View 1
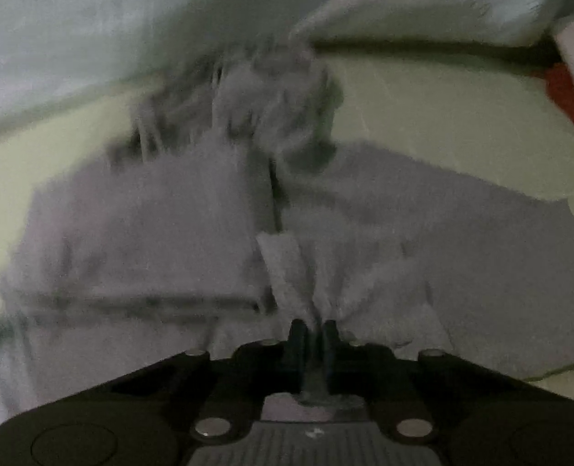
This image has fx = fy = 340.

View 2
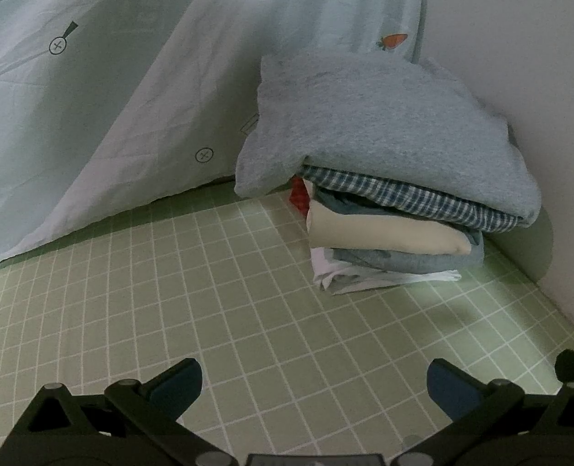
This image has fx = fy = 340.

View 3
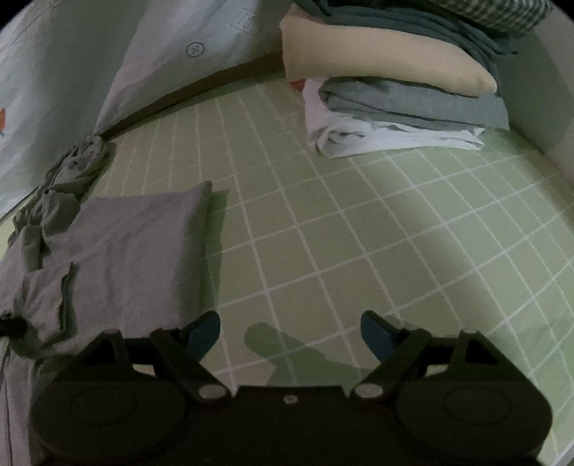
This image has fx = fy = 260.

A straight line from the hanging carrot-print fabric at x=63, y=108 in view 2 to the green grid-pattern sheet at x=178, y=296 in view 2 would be 32 cm long.
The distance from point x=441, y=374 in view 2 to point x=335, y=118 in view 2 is 30 cm.
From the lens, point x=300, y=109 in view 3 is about 33 cm away.
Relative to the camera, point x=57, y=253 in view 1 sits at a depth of 23 cm.
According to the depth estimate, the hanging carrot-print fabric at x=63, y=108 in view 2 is 39 cm from the camera.
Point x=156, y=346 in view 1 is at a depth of 19 cm.
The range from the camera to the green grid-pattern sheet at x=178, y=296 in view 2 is 41 cm.
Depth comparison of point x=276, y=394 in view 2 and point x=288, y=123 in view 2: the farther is point x=288, y=123 in view 2.
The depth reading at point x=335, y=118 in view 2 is 34 cm.
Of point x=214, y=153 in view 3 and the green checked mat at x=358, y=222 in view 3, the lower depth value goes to the green checked mat at x=358, y=222 in view 3.
